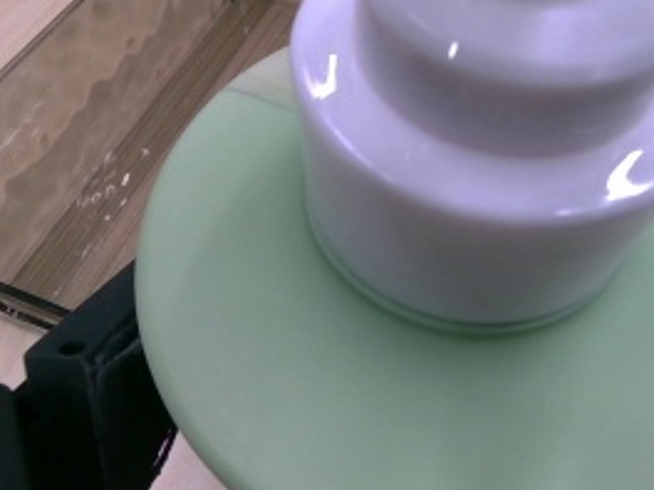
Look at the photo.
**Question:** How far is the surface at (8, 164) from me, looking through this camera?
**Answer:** Estimated at 10.1in.

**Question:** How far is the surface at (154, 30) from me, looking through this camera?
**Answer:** Estimated at 12.3in.

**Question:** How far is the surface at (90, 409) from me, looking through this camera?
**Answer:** Estimated at 2.6in.

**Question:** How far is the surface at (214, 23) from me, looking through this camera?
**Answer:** Estimated at 14.1in.

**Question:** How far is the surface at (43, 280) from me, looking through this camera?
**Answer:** Estimated at 10.9in.

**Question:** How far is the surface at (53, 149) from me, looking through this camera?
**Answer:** Estimated at 10.8in.

